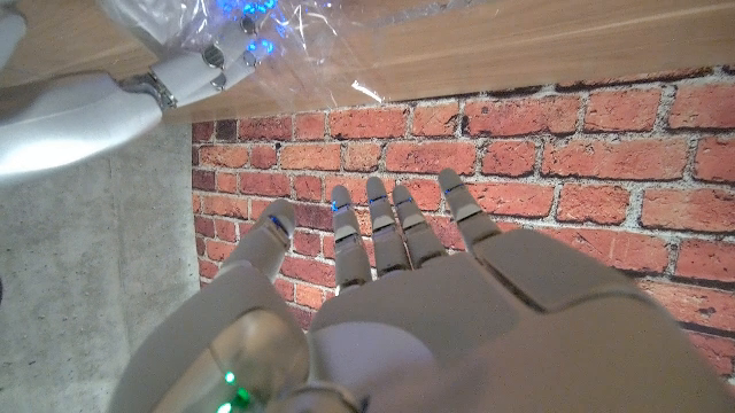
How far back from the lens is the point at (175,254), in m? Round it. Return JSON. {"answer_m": 0.86}
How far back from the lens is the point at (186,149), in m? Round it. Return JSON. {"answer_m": 0.82}
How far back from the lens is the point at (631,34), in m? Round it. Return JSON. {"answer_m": 0.28}
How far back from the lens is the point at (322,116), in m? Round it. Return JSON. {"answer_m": 0.60}
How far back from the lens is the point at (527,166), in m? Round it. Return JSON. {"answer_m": 0.45}
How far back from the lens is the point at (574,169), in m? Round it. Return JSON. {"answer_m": 0.43}
